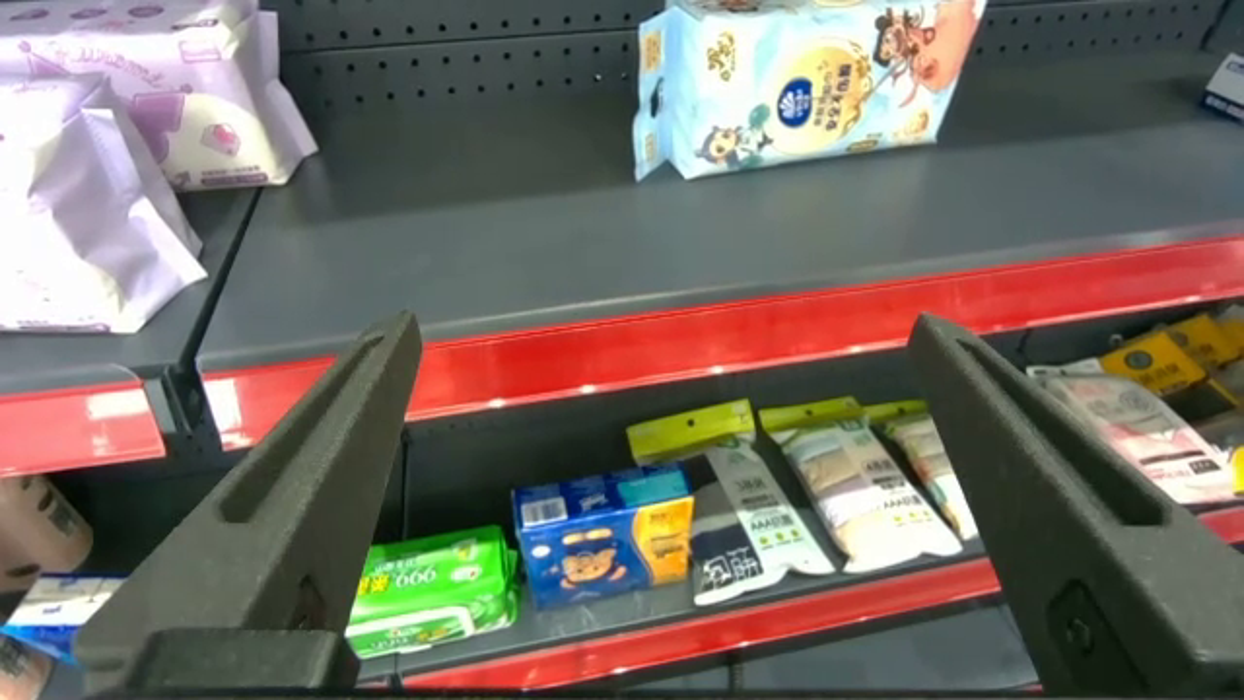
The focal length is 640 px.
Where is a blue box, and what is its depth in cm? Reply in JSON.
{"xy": [603, 525], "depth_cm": 57.1}
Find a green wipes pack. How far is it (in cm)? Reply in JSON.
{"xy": [438, 586], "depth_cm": 56.8}
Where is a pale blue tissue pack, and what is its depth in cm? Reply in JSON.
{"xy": [784, 80], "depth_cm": 40.9}
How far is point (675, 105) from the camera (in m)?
0.425
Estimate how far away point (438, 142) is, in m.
0.498
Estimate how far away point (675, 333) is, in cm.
34.7
